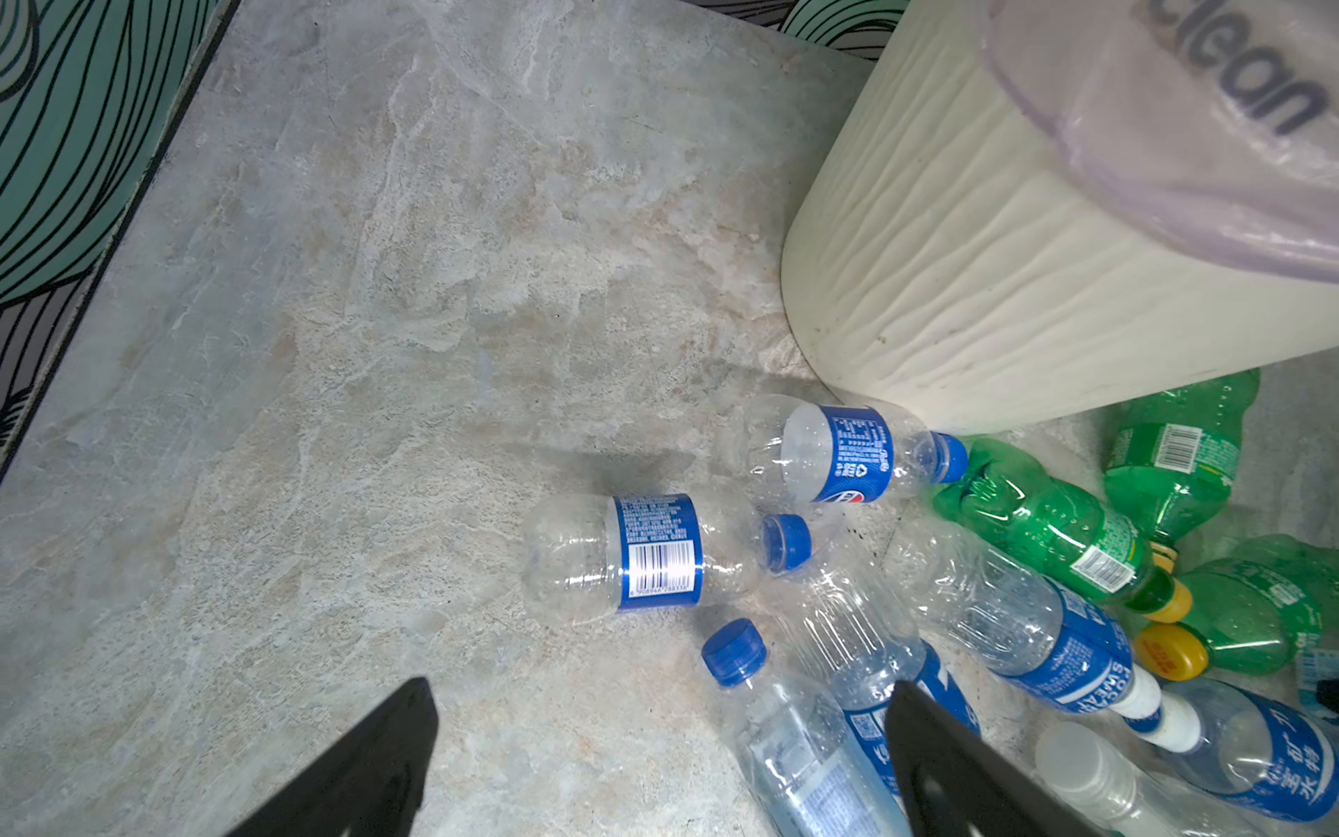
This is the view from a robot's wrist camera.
### Find the true width of the blue label at (657, 521).
Approximately 1.6 in.

### How far is it from the green bottle at (1062, 533) over to the yellow cap at (1169, 649)?
Approximately 4.2 in.

